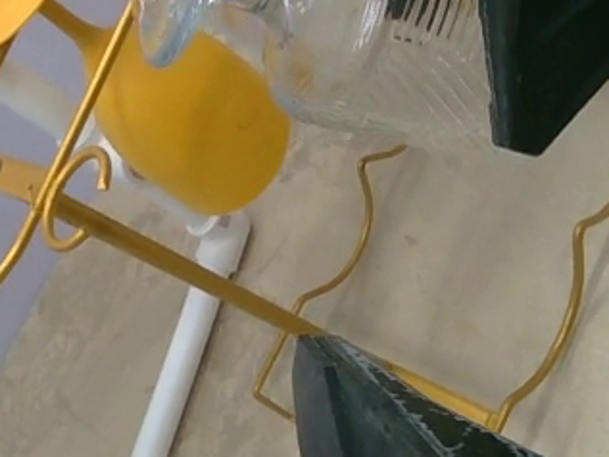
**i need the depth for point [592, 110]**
0.538 metres.

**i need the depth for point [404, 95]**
0.219 metres.

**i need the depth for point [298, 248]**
0.620 metres.

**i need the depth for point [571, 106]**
0.220 metres.

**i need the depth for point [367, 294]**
0.577 metres.

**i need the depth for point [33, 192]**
0.270 metres.

